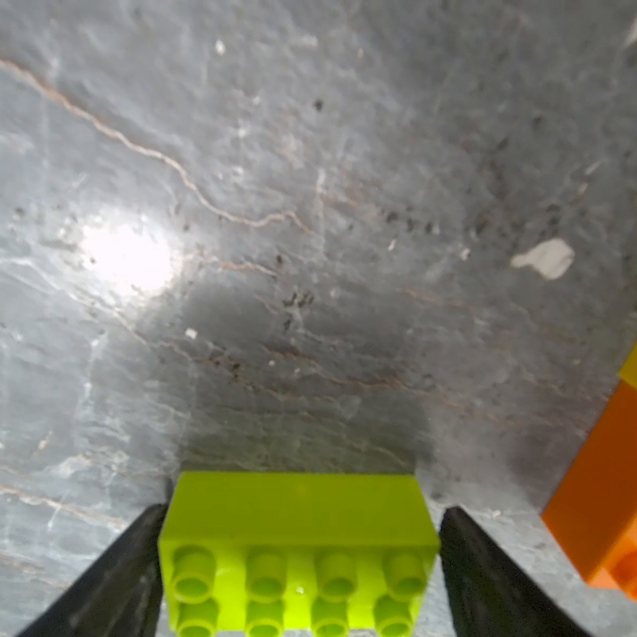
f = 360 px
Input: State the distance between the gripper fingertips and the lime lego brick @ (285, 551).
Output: around 0.7 in
